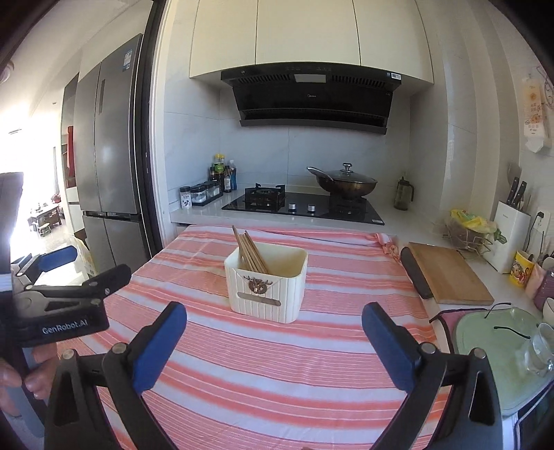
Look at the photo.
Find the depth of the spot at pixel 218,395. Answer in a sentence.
Relative to the camera, the spot at pixel 218,395 sits at a depth of 0.275 meters.

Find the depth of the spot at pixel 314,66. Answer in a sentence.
Relative to the camera, the spot at pixel 314,66 sits at a depth of 0.727 meters.

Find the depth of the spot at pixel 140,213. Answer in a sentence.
Relative to the camera, the spot at pixel 140,213 sits at a depth of 0.947 meters.

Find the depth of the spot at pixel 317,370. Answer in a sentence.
Relative to the camera, the spot at pixel 317,370 sits at a depth of 0.326 meters.

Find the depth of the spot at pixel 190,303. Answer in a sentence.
Relative to the camera, the spot at pixel 190,303 sits at a depth of 0.485 meters.

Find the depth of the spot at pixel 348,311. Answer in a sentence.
Relative to the camera, the spot at pixel 348,311 sits at a depth of 0.463 meters.

